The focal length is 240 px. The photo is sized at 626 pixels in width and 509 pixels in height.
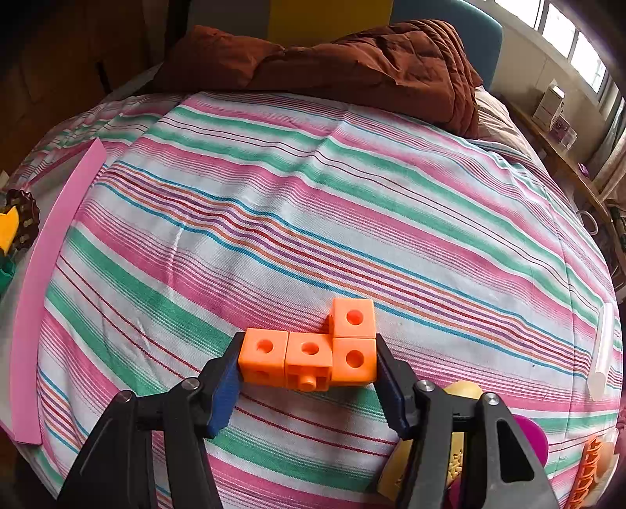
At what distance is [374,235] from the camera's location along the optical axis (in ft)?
0.486

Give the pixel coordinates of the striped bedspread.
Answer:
(313,219)

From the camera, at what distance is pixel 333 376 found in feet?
0.296

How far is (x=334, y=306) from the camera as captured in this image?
107 mm

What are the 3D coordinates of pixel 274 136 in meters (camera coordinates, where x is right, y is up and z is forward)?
(-0.030, 0.121, 0.188)

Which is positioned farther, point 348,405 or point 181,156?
point 181,156

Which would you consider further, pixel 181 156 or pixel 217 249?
pixel 181 156

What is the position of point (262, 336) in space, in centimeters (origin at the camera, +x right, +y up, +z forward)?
(-1.9, -2.7, 10.0)

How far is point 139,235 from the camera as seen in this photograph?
0.132 m

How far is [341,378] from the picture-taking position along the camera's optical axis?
9.0cm

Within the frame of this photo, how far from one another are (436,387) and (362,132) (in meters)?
0.222

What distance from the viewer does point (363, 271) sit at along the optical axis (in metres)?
0.136

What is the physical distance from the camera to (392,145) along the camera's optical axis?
0.197 m

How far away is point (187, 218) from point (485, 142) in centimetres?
39.1

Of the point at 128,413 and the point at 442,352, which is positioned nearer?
the point at 128,413

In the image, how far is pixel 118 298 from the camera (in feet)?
0.370

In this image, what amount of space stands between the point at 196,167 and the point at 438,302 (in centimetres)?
20.0

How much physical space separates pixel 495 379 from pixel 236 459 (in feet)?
0.517
